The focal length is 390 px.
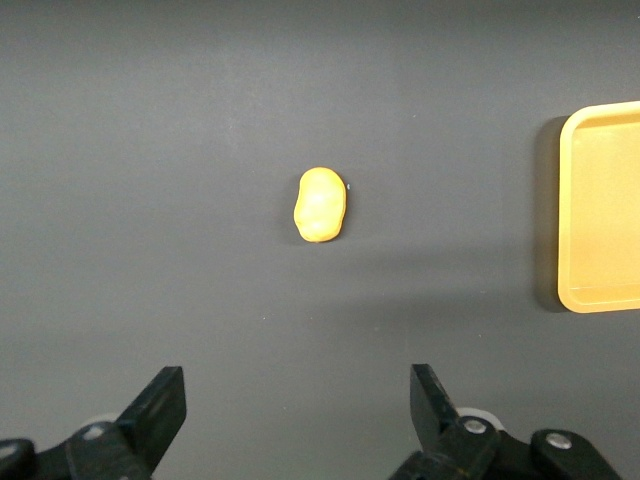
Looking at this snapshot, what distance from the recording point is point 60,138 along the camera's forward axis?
0.508 m

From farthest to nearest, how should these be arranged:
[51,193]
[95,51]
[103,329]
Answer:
[103,329]
[51,193]
[95,51]

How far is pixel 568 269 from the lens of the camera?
498 mm

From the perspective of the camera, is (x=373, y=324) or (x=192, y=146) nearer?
(x=192, y=146)

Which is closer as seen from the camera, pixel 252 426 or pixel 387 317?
pixel 387 317

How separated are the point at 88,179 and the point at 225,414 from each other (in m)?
0.387

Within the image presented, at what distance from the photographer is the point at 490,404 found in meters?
0.566

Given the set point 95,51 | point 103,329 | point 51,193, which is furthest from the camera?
point 103,329

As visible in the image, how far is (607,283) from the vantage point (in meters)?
0.525

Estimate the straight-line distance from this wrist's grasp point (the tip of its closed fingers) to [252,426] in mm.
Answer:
478

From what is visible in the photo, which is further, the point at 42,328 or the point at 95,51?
the point at 42,328

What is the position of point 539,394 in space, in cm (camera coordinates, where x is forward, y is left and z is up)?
(56.1, -31.6, -22.0)

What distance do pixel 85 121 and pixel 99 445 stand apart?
0.522 metres

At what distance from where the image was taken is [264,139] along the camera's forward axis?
1.652 ft

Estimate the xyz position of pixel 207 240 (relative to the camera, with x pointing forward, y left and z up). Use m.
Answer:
(0.530, 0.158, 0.005)

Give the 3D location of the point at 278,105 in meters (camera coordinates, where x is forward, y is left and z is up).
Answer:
(0.495, 0.057, 0.178)

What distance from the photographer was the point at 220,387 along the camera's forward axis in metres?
0.570

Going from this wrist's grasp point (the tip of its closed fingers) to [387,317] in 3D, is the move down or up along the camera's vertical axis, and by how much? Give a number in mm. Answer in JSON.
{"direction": "down", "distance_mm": 41}

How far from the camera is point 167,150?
50.8 centimetres

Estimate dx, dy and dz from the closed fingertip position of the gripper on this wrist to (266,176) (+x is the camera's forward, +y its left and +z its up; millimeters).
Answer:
(348, 64, 152)

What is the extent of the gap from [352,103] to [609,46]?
1.056 ft

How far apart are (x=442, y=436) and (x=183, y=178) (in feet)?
1.587

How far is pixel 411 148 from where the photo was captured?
50.2 centimetres

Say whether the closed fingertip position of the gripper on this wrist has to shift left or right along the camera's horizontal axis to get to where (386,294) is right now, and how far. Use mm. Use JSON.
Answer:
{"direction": "right", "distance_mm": 98}

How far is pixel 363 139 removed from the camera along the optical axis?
1.644 feet

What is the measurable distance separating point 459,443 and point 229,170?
1.530ft

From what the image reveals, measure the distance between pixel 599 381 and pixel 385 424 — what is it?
315 millimetres
